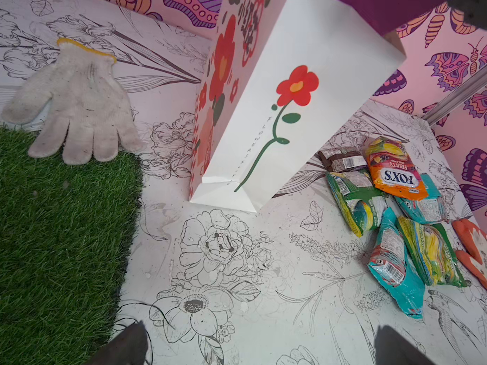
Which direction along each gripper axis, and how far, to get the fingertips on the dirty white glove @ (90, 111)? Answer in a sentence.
In the end effector's own frame, reaching the dirty white glove @ (90, 111) takes a move of 0.236 metres left, 0.047 metres up and 0.301 metres forward.
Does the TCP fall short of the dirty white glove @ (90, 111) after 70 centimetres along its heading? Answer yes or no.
No.
